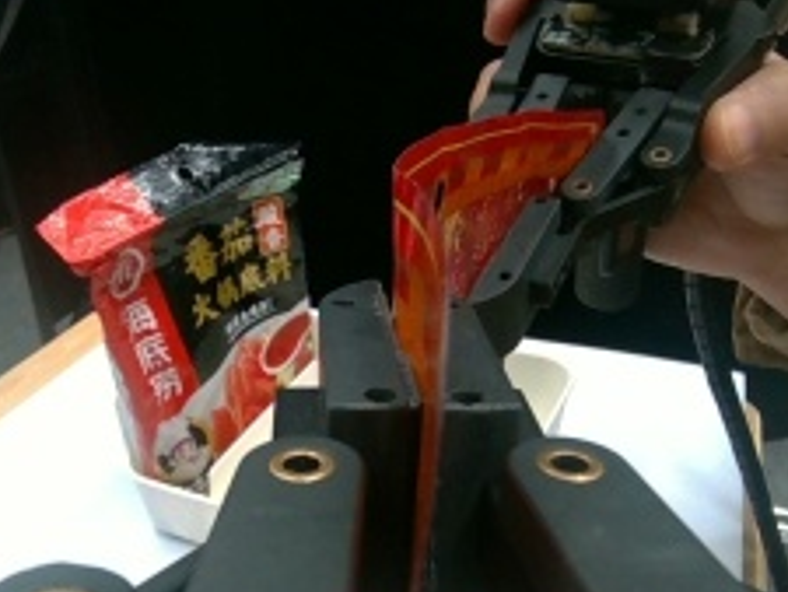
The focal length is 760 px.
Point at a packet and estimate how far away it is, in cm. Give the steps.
Pixel: (183, 239)
Endpoints: (155, 159), (258, 415)
Span in the image = √((258 - 155)² + (415 - 159)²) = 276 px
Actual span ≈ 16.0 cm
Distance = focal length × actual span / span in the image = 760 × 16.0 / 276 = 44.1 cm
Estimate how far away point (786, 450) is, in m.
1.533
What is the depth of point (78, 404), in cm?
58.7
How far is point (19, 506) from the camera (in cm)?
48.9
